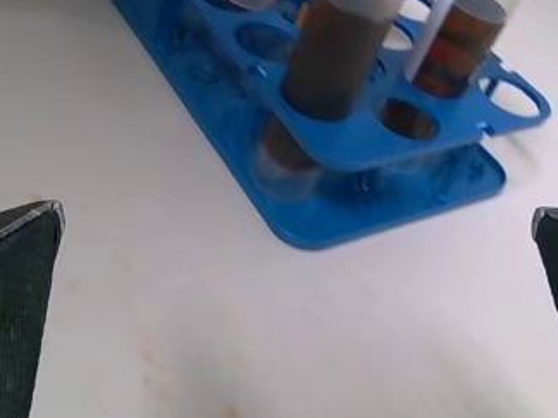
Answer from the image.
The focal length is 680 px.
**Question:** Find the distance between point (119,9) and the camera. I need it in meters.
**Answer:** 0.321 meters

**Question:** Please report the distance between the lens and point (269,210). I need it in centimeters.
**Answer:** 26.0 centimeters

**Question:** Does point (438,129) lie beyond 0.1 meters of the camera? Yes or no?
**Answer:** yes

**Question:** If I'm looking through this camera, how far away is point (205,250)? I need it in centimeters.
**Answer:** 24.1 centimeters

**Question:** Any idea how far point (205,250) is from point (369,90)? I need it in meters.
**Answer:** 0.090 meters

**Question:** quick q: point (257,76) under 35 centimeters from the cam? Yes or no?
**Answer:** yes

